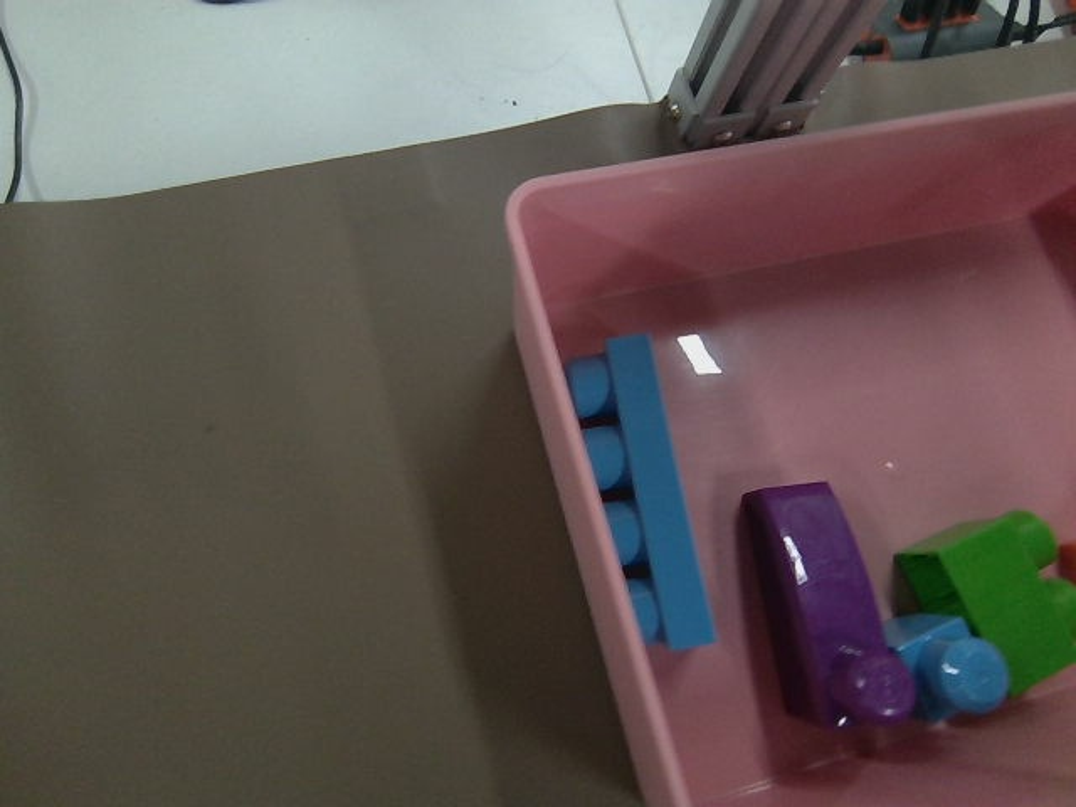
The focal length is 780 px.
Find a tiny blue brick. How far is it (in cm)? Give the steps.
Pixel: (962, 673)
Endpoints: (930, 614), (970, 711)
Apparent size = √((970 - 930)² + (711 - 614)²) = 105 px
True size ≈ 4.0 cm
Distance from the camera = focal length · true size / apparent size = 780 · 4.0 / 105 = 29.7 cm
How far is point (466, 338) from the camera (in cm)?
35.3
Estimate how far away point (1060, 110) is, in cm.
30.3
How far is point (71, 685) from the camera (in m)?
0.30
